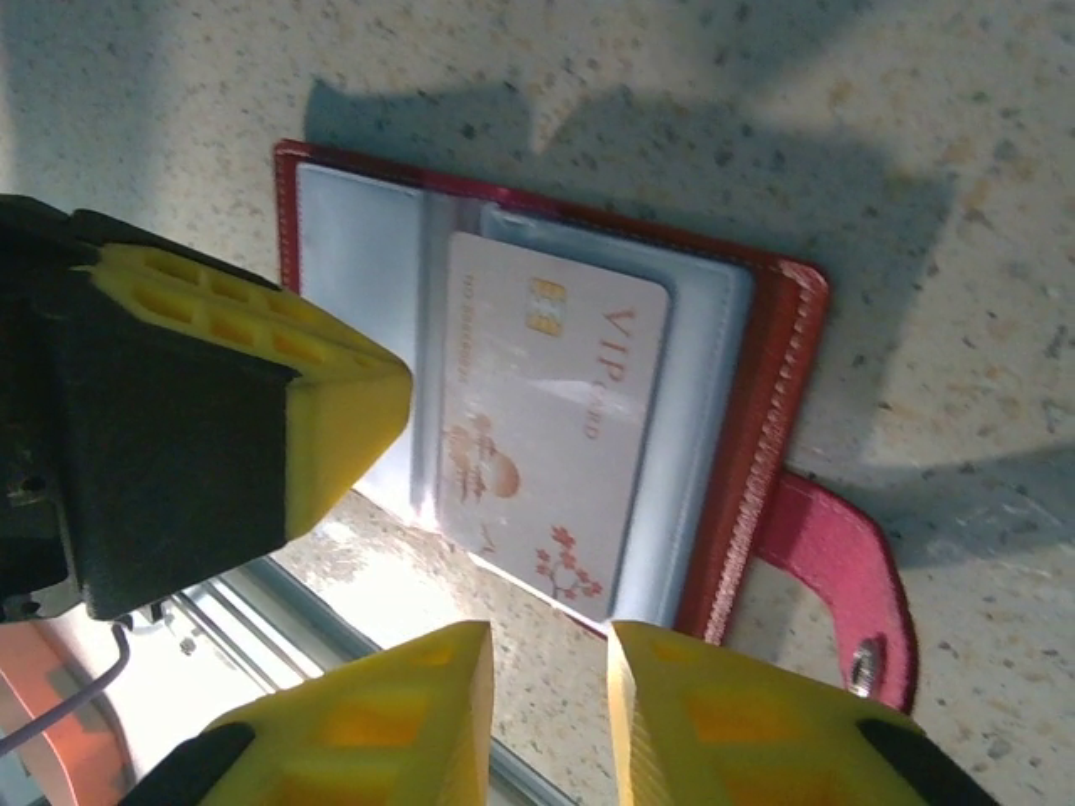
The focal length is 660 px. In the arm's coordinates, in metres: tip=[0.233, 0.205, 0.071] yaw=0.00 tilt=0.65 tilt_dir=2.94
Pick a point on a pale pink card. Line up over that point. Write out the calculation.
Pale pink card: at (555, 340)
Where the gripper would land: (711, 503)
Error right in the picture: about -0.037 m
Error up in the picture: about 0.030 m
Picture right, in the arm's axes = (cos(yaw), sin(yaw)) = (cos(0.00), sin(0.00)) = (1.000, 0.000)
Picture up, in the arm's axes = (-sin(yaw), cos(yaw)) = (0.000, 1.000)
Move = error right * picture right + error up * picture up = -0.037 * (1.000, 0.000) + 0.030 * (0.000, 1.000) = (-0.037, 0.030) m
Goal = tip + move = (0.233, 0.205) + (-0.037, 0.030) = (0.196, 0.235) m
Distance to move = sqrt((-0.037)^2 + 0.030^2) = 0.048 m
Already lined up (within 0.02 m)? 0.048 >= 0.02, so no
